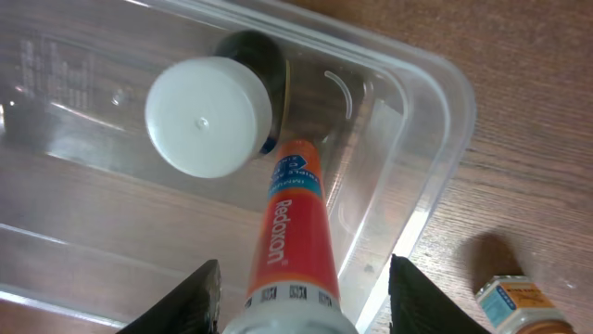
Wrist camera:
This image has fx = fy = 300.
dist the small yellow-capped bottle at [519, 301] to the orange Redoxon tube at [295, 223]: 8 inches.
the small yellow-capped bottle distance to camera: 8 inches.
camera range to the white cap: 3 inches.
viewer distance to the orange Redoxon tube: 4 inches.
